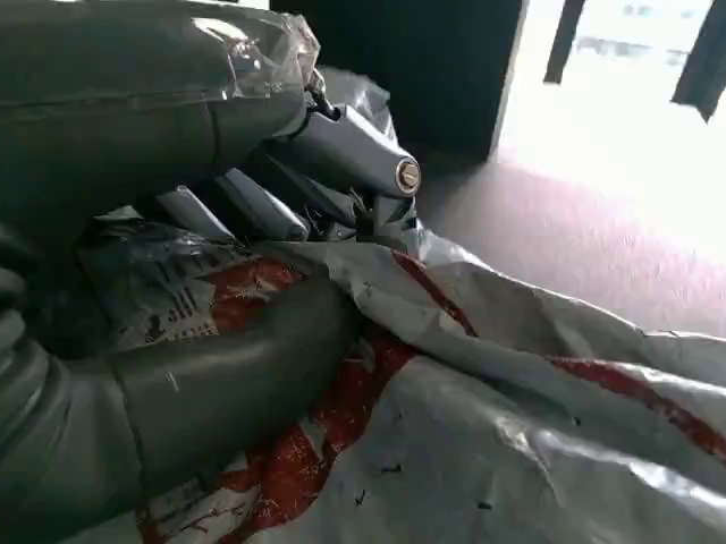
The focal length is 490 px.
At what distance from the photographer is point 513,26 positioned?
0.24m

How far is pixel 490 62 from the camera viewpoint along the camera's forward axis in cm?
25.2

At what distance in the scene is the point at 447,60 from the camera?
0.853 ft

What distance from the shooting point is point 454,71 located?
26.1 centimetres
